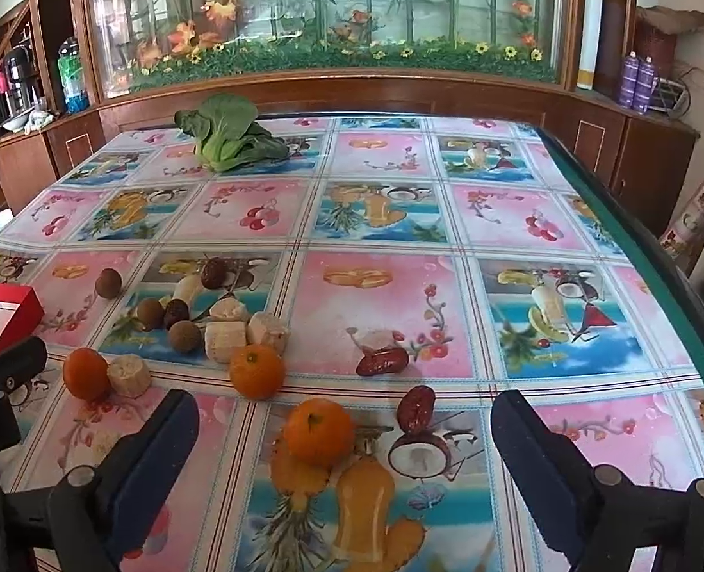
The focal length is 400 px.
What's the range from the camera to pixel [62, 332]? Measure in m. 0.259 m.
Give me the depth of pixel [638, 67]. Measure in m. 0.949 m.
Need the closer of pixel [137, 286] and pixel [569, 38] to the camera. Pixel [137, 286].
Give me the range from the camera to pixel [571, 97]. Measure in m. 1.113 m.
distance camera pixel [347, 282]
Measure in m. 0.302 m.
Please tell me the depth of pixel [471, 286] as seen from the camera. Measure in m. 0.298 m.
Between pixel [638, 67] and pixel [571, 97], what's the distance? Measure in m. 0.306 m.
